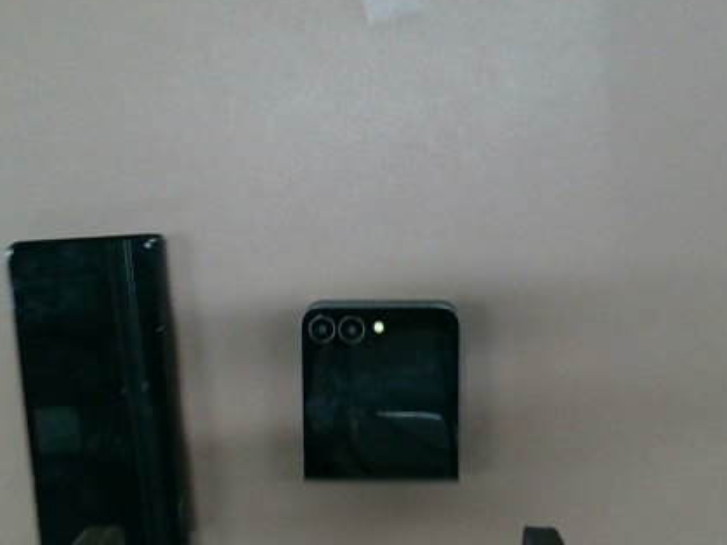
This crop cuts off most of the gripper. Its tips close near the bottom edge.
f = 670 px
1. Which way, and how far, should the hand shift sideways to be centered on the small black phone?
Right by 0.017 metres.
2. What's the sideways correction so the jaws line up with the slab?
Left by 0.114 metres.
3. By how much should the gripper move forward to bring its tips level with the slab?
0.147 metres.
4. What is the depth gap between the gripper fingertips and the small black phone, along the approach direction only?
0.138 metres.
